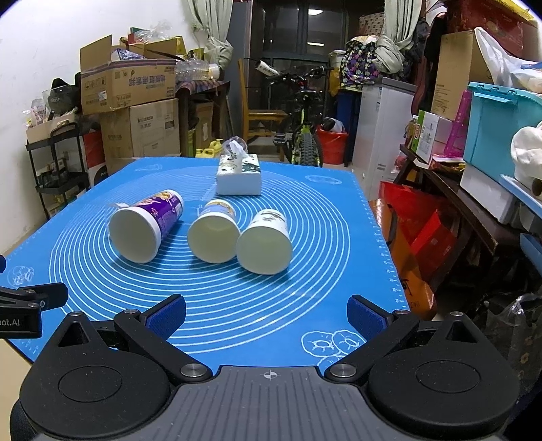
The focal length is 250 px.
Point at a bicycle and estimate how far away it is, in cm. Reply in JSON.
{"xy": [305, 122], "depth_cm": 115.9}
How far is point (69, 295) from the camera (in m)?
0.254
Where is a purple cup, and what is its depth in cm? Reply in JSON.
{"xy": [144, 227], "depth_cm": 29.3}
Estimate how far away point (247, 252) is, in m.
0.306
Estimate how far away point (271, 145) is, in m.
2.557
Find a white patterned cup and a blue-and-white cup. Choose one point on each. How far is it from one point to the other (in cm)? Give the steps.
White patterned cup: at (266, 243), depth: about 29.8 cm
Blue-and-white cup: at (214, 234), depth: about 31.3 cm
Gap in the image plane: about 6.6 cm
Depth gap = 31.3 - 29.8 = 1.5 cm
Straight-line distance = sqrt(gap in the image plane^2 + depth gap^2) = sqrt(6.6^2 + 1.5^2) = 6.8 cm
